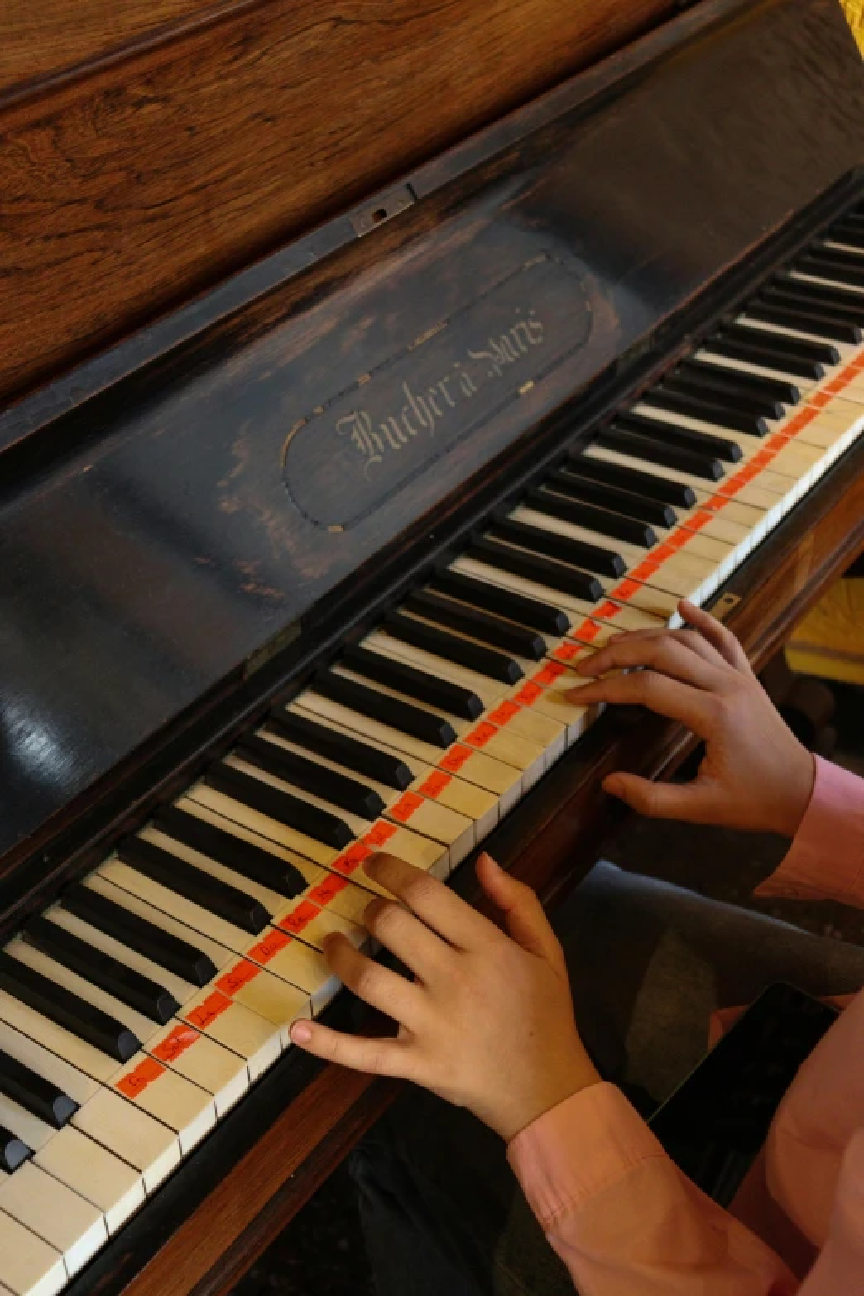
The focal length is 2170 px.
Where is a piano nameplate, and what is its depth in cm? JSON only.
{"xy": [434, 391], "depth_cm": 139.0}
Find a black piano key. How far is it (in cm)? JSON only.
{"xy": [101, 970], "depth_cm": 112.5}
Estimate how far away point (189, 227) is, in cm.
128.2
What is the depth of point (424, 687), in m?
1.29
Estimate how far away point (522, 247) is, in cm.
146.6
